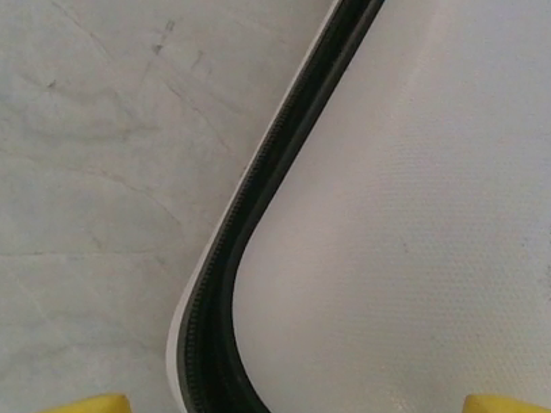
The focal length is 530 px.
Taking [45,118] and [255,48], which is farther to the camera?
[255,48]

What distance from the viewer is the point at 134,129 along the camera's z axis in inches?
11.32

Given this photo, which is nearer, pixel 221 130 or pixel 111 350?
pixel 111 350

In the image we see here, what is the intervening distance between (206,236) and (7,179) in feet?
0.33

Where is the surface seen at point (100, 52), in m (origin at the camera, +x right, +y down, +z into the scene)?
(-0.094, -0.083, 0.292)

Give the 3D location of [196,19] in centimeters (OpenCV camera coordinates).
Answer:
(-4.7, -11.1, 32.2)

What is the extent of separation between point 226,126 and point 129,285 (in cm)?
10.6

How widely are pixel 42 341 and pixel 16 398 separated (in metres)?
0.03

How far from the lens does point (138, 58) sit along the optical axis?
30.0cm

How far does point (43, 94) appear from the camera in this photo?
0.897ft

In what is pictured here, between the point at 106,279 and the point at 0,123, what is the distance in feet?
0.30

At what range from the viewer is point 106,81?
0.29 m

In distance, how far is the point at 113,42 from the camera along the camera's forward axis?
29.6cm

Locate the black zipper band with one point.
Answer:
(224, 305)

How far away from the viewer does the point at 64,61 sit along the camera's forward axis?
282 millimetres

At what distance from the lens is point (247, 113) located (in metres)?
0.32

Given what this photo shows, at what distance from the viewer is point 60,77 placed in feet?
0.92
